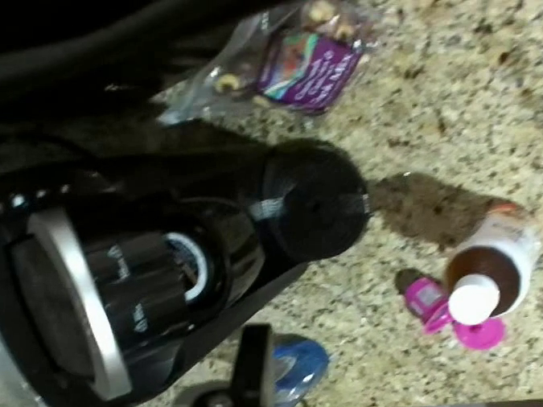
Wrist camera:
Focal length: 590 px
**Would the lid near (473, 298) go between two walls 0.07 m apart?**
Yes

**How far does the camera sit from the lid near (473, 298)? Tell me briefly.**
Around 0.428 m.

